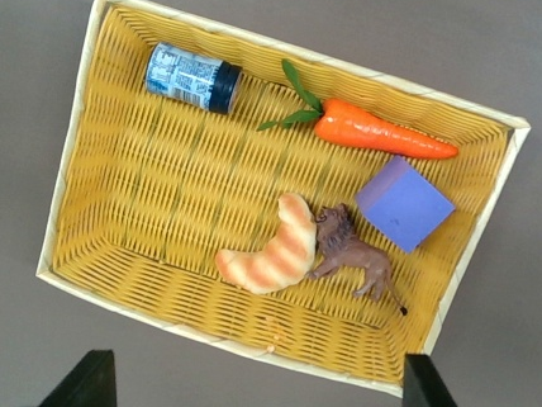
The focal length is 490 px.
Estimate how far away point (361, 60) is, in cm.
47.7
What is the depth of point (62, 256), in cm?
48.2
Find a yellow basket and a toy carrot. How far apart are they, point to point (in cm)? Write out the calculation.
Yellow basket: at (169, 183), depth: about 50.8 cm
Toy carrot: at (342, 123), depth: about 45.2 cm
Gap in the image plane: about 18.3 cm
Depth gap = 50.8 - 45.2 = 5.6 cm
Total distance = sqrt(gap in the image plane^2 + depth gap^2) = sqrt(18.3^2 + 5.6^2) = 19.1 cm
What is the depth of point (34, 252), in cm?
53.3
